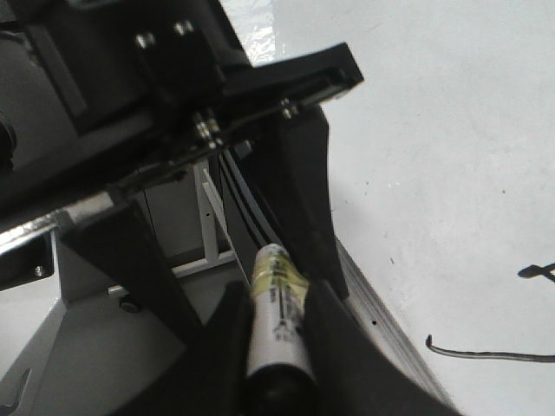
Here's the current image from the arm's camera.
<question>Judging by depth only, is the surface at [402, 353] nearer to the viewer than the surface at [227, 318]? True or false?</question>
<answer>False</answer>
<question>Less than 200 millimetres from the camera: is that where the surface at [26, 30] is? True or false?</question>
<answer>True</answer>
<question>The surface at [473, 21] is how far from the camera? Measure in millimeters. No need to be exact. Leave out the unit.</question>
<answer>284</answer>
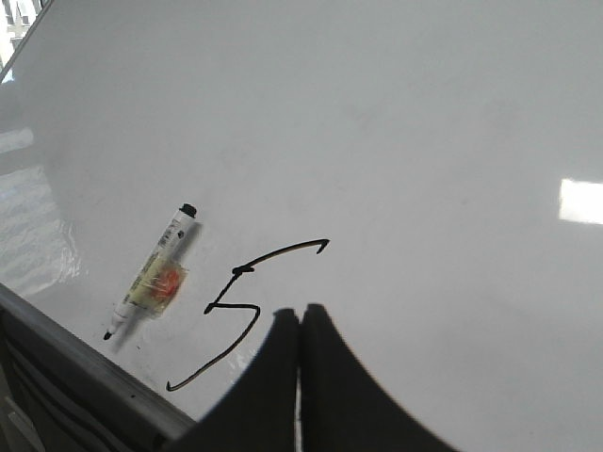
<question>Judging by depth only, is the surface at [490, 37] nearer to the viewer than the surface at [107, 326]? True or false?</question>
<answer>True</answer>
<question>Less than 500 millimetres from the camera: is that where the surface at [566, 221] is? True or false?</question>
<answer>True</answer>
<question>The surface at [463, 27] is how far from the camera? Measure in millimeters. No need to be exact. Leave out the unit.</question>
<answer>348</answer>
